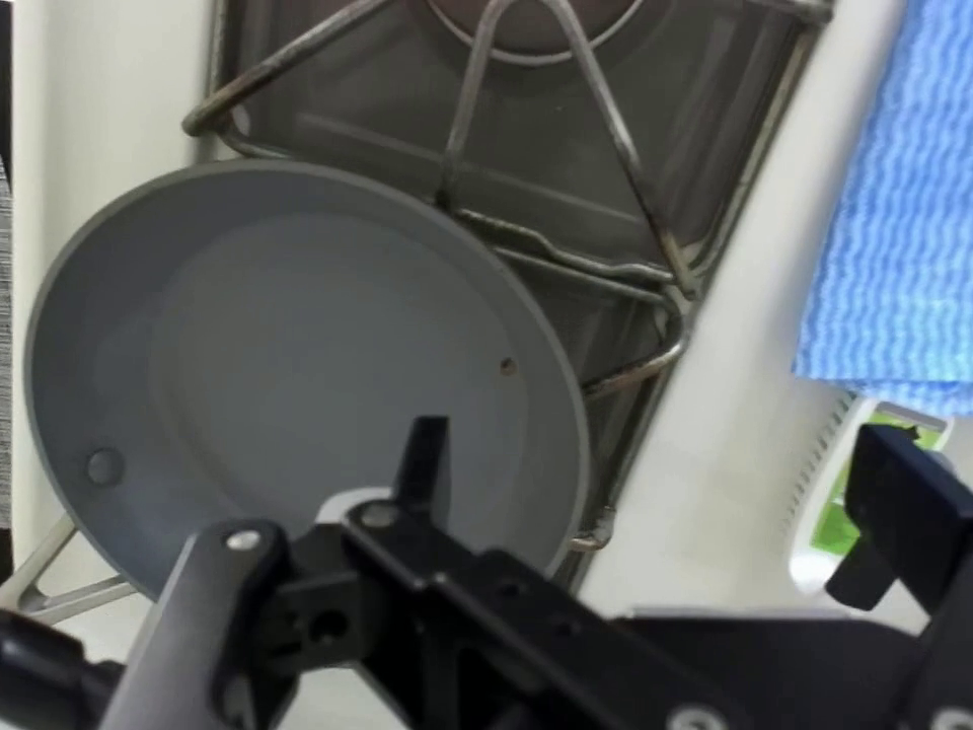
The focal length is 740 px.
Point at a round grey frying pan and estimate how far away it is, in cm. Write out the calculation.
Location: (280, 312)
Edge pixels: (28, 389), (563, 355)
Size in pixels = √((563 − 28)² + (389 − 355)²) = 536 px
Real size ≈ 19.5 cm
Distance from the camera = focal length × real size / size in pixels = 740 × 19.5 / 536 = 26.9 cm
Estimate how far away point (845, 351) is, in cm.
28.9
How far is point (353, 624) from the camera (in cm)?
11.5
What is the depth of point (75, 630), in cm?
42.0
